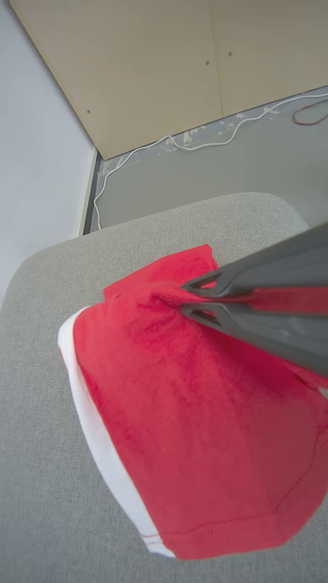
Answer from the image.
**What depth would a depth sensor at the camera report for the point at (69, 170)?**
It's roughly 83.9 centimetres from the lens.

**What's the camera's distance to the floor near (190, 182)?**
Around 83.1 centimetres.

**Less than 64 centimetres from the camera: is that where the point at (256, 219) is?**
yes

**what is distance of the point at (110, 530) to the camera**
Roughly 18.5 centimetres from the viewpoint.

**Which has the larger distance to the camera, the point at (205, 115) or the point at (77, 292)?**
I think the point at (205, 115).

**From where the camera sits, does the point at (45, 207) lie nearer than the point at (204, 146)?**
yes

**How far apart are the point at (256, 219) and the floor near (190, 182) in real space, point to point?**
~61.9 centimetres

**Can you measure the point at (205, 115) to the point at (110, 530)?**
Around 124.7 centimetres.

